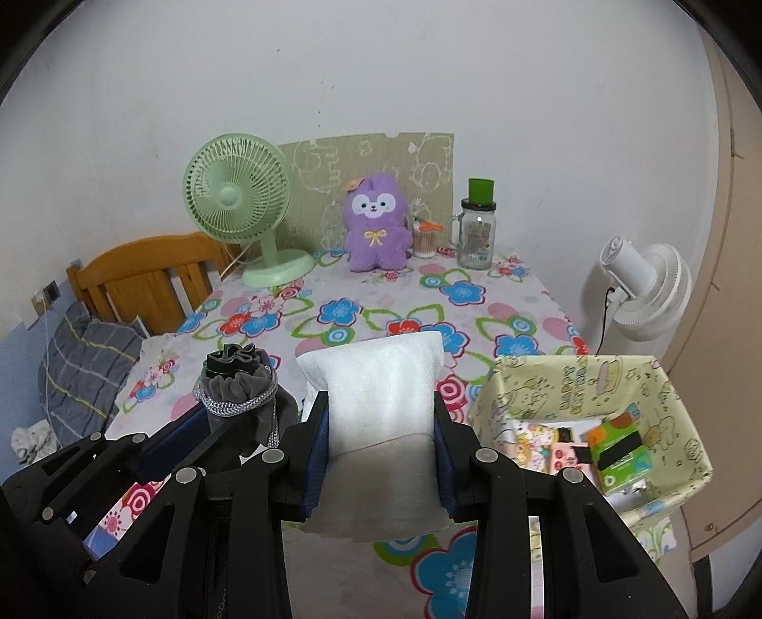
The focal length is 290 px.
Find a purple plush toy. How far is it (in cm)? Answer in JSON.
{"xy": [374, 211], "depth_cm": 56.6}
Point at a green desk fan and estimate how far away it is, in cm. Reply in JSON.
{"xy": [239, 177], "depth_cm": 41.0}
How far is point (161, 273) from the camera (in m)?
0.732
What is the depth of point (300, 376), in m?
0.364
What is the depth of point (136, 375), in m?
0.485
